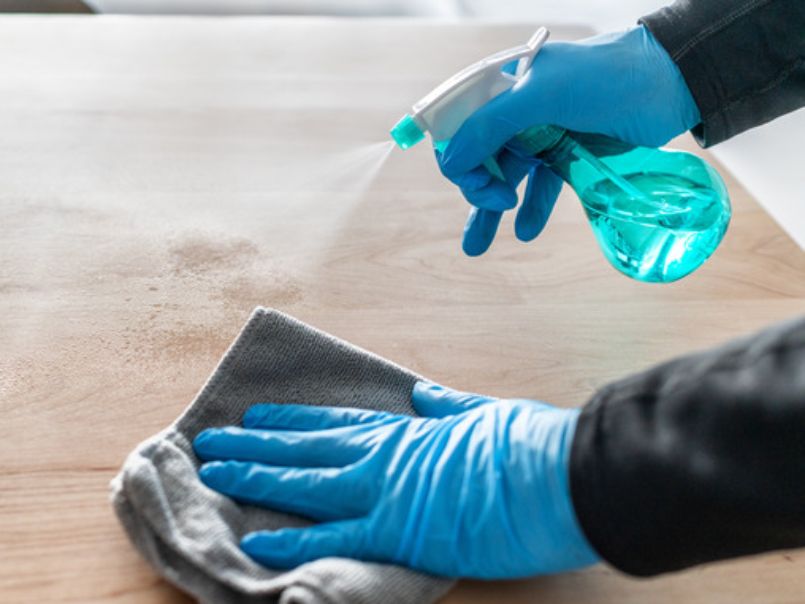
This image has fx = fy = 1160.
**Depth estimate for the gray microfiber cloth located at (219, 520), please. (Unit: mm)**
589 mm

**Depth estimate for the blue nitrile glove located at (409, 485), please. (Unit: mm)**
596 mm

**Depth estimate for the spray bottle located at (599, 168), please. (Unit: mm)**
711 mm

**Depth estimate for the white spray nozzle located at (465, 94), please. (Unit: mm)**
679 mm

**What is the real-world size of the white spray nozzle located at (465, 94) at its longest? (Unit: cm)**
11 cm

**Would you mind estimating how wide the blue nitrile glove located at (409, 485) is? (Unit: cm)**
9 cm

